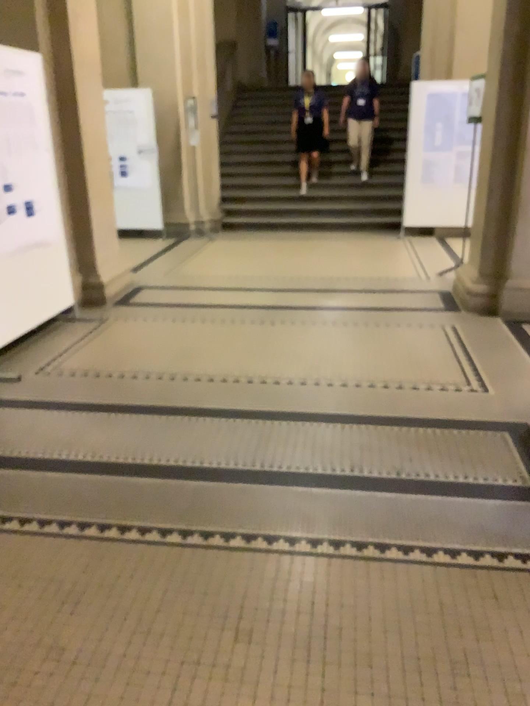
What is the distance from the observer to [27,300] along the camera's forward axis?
4070mm

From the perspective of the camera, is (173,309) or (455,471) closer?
(455,471)

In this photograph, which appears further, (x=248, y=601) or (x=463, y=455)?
(x=463, y=455)

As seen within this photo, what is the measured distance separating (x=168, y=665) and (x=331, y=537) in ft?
2.44

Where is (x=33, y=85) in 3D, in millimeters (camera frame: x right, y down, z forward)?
(-1562, -1760, 4039)

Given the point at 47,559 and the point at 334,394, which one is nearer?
the point at 47,559

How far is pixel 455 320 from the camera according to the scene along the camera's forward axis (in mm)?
4621

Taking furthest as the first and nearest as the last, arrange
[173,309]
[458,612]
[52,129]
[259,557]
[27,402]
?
[173,309] → [52,129] → [27,402] → [259,557] → [458,612]

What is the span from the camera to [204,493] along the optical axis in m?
2.46

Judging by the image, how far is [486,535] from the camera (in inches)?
85.7

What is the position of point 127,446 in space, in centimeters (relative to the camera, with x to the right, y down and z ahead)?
(-65, 49, 286)

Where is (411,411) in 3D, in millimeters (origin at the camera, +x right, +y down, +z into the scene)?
(781, 348, 3160)

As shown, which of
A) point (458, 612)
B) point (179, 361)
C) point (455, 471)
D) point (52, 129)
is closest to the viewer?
point (458, 612)

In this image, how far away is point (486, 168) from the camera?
455cm

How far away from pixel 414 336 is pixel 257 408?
157 cm

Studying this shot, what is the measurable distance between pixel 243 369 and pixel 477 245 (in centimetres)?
233

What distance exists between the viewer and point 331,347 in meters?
4.07

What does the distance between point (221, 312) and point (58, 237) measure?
53.7 inches

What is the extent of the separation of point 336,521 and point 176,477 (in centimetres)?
73

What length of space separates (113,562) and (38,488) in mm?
638

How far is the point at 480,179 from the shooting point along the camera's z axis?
4.61 m

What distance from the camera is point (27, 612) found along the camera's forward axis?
73.5 inches

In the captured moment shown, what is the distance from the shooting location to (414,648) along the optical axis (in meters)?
1.71
